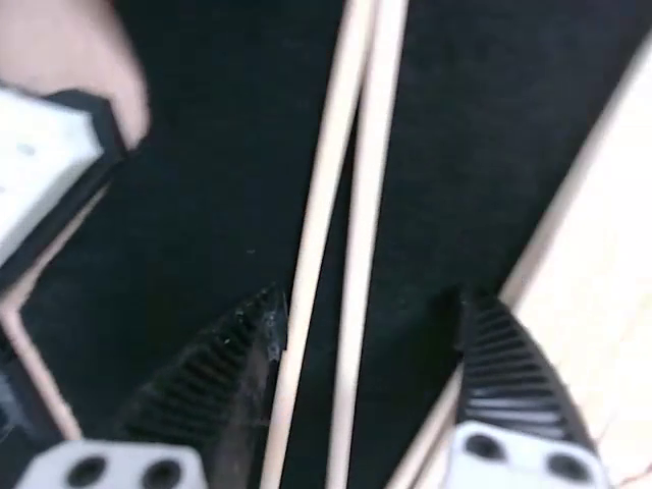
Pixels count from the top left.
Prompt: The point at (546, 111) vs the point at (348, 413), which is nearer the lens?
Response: the point at (546, 111)

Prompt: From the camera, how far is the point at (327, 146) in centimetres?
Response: 10.5 centimetres

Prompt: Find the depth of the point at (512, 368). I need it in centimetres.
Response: 9.3 centimetres

